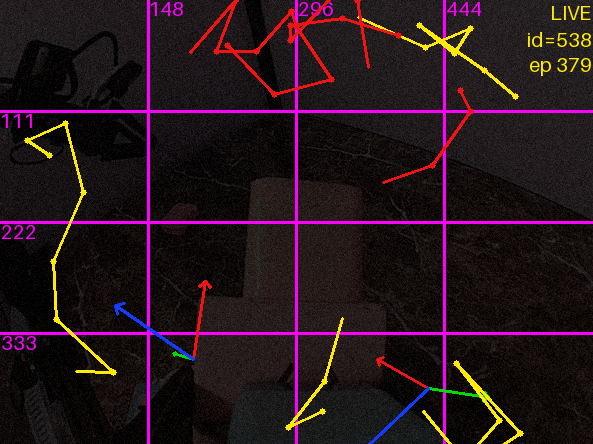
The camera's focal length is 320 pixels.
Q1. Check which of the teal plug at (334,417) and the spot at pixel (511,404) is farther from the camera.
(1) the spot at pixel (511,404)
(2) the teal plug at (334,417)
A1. (1)

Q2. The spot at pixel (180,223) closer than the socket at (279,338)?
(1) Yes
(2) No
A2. (2)

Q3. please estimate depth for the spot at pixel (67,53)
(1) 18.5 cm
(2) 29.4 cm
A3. (2)

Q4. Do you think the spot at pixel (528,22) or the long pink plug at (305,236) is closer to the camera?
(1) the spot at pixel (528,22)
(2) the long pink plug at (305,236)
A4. (2)

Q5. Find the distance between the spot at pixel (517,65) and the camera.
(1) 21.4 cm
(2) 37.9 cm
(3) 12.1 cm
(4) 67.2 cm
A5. (2)

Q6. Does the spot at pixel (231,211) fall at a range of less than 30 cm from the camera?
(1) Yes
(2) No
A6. (2)

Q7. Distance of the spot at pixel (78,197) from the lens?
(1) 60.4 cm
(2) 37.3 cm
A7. (1)

